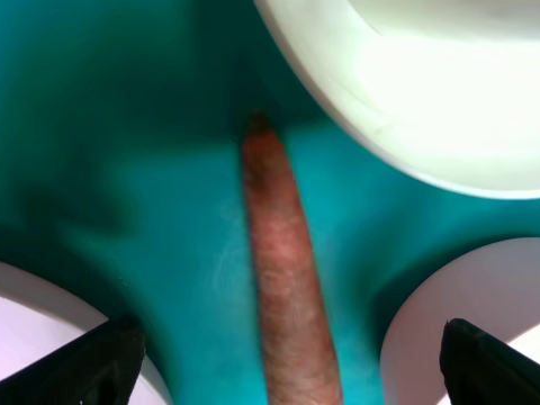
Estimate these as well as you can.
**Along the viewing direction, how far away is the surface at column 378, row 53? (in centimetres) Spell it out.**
Ten centimetres

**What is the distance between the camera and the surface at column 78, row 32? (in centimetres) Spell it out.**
Nine centimetres

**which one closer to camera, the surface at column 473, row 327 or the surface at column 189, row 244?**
The surface at column 473, row 327

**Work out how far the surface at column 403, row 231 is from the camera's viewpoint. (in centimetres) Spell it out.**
Thirteen centimetres

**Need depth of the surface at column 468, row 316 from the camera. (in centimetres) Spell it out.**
Eleven centimetres

